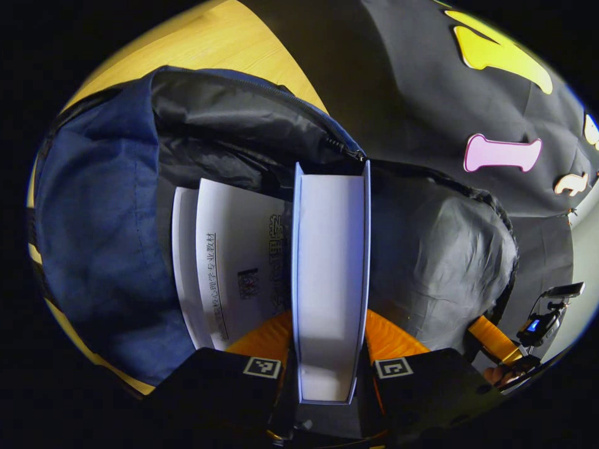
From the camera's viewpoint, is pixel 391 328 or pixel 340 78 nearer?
pixel 391 328

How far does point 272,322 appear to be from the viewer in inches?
4.63

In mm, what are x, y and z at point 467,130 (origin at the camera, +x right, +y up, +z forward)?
(367, 252, 277)

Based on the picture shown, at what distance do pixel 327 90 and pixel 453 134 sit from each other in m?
0.32

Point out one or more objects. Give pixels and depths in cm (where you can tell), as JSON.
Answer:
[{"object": "blue schoolbag", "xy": [95, 237]}, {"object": "thick white book", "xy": [330, 262], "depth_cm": 10.5}]

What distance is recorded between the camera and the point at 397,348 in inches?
2.89

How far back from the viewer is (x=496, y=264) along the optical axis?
5.94 inches

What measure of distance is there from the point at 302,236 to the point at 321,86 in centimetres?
40.7

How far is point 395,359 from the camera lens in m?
0.06

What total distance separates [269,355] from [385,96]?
477 mm

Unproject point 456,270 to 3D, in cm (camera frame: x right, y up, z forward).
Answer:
(16.6, -5.8, 15.7)

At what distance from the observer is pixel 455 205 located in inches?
6.17

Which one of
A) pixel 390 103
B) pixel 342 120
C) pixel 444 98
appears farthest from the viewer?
pixel 342 120

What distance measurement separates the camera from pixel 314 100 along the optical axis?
34.7cm

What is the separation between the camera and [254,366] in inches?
2.41

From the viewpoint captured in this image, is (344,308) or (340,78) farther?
(340,78)

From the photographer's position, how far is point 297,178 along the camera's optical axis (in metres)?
0.11

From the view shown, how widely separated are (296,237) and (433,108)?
16.74 inches
